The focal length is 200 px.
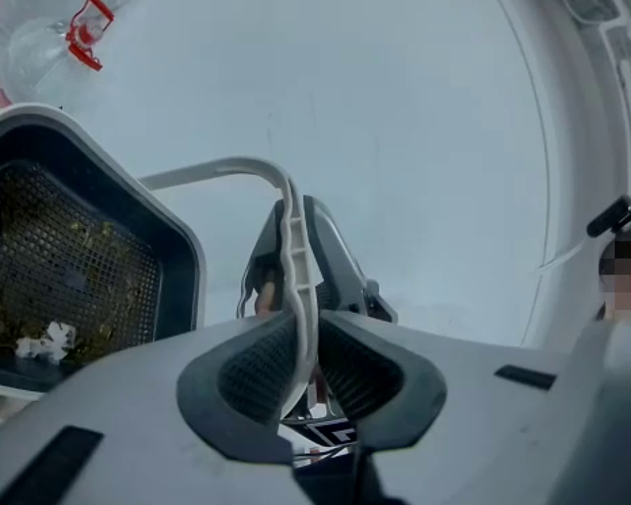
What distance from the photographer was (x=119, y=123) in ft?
1.23

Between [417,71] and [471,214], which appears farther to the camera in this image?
[471,214]

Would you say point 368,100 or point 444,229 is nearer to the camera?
point 368,100

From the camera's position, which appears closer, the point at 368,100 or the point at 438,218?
the point at 368,100

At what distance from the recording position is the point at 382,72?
40.6 cm

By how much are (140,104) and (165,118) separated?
4.49 inches

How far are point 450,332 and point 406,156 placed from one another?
0.57 metres

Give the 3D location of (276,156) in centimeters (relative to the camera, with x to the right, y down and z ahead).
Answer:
(-9.4, -23.5, 45.8)

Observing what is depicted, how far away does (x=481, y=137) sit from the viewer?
1.547 feet

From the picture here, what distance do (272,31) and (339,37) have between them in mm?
181

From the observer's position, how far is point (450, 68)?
1.334ft

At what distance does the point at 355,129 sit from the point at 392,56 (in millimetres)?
257

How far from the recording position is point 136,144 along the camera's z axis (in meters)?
0.41

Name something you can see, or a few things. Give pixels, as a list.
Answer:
- handle (291,276)
- container (42,261)

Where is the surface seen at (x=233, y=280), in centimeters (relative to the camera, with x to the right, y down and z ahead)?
(-22.2, 8.3, 53.9)

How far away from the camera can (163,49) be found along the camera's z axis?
1.027 ft

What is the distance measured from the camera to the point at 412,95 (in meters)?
0.43

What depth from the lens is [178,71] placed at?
1.147ft
